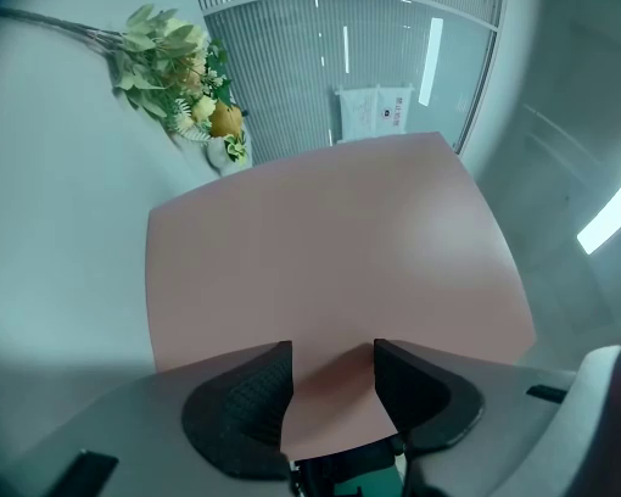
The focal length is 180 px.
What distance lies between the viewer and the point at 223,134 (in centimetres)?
34.5

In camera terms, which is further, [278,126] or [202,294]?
[278,126]

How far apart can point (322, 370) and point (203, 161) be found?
1.232ft

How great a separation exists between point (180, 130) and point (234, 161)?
0.132 m

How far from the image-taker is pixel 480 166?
4.524ft

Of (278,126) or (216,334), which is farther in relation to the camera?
(278,126)

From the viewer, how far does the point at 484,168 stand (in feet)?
4.638

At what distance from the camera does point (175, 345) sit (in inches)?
4.17

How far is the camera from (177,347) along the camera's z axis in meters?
0.106

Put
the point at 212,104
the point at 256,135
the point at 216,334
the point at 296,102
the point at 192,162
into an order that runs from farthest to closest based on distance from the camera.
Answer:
1. the point at 256,135
2. the point at 296,102
3. the point at 192,162
4. the point at 212,104
5. the point at 216,334

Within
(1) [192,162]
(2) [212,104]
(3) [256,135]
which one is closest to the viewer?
(2) [212,104]

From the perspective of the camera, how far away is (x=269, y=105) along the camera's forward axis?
0.856 meters

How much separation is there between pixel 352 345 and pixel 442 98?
1.597 meters

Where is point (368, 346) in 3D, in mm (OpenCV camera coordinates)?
(31, 55, 92)

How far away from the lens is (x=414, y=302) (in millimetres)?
94

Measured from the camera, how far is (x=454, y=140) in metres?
1.159

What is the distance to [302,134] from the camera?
3.385ft

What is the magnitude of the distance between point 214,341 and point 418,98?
4.888ft

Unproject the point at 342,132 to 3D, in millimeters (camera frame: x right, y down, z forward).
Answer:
(186, -733, 1036)

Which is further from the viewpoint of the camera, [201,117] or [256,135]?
[256,135]

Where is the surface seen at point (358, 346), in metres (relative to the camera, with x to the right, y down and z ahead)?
(0.026, 0.055, 0.093)

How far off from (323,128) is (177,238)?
1164 millimetres

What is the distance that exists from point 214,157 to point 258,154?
2.895 feet
